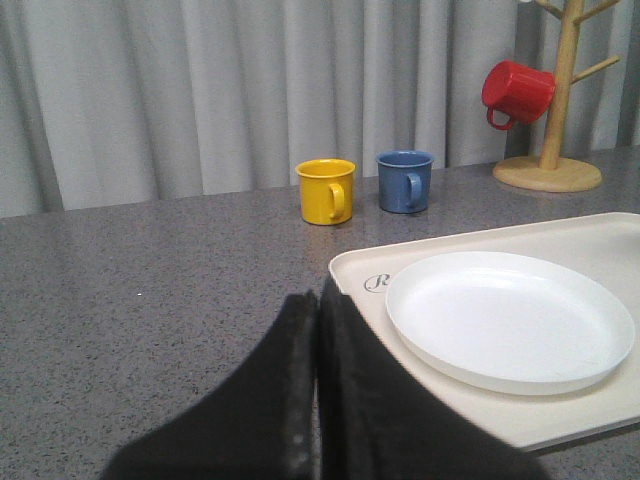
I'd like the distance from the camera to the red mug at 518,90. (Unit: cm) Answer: The estimated depth of the red mug at 518,90 from the camera is 68.1 cm.
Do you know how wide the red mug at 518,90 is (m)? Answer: To grasp the red mug at 518,90, the gripper must open about 0.095 m.
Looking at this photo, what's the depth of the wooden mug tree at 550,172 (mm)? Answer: The wooden mug tree at 550,172 sits 757 mm from the camera.
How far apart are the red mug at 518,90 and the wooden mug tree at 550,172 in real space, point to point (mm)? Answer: A string stretched from the red mug at 518,90 to the wooden mug tree at 550,172 would measure 153 mm.
